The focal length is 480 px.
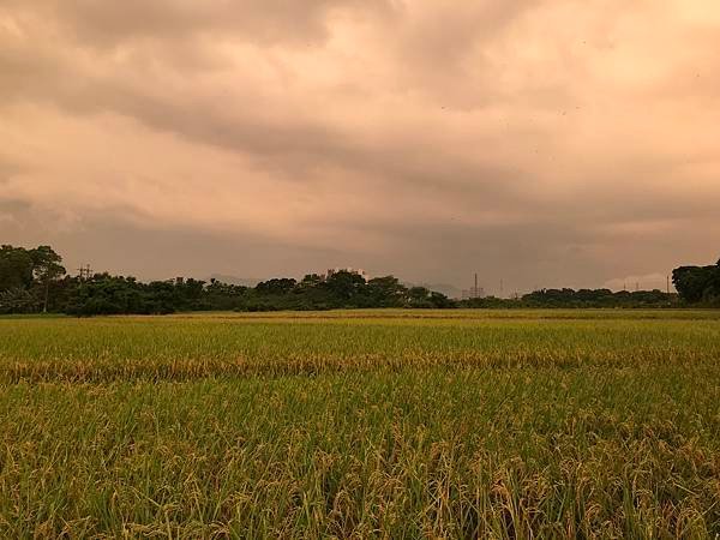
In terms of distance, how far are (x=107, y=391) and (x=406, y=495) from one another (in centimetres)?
452

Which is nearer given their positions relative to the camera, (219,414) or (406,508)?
(406,508)

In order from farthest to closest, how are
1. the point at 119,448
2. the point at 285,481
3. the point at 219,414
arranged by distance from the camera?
the point at 219,414 > the point at 119,448 > the point at 285,481

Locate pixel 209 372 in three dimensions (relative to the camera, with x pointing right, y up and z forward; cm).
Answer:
(-284, -194, 907)

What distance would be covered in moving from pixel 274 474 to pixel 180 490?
1.85 feet

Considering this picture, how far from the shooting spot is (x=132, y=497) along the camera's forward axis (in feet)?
9.47

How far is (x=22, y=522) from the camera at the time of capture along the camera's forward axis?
2.45 m

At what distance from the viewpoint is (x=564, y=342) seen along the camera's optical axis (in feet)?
44.0

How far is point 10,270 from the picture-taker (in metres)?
62.5

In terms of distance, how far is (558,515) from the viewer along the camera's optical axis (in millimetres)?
2643

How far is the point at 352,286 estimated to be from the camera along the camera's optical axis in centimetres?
7406

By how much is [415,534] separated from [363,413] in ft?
6.66

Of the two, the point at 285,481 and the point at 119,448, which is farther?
the point at 119,448

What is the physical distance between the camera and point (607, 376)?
760 cm

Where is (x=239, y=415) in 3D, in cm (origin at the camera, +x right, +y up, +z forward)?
(-115, -139, 457)

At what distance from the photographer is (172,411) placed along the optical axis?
4695 mm

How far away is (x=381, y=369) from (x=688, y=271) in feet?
235

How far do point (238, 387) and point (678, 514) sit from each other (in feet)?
15.9

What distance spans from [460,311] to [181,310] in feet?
103

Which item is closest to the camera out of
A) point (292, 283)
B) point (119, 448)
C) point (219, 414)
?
point (119, 448)

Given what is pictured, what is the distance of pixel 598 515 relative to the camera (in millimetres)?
2807

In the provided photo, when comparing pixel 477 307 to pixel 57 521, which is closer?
pixel 57 521

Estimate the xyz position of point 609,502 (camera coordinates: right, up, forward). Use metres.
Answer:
(1.50, -1.40, 2.89)
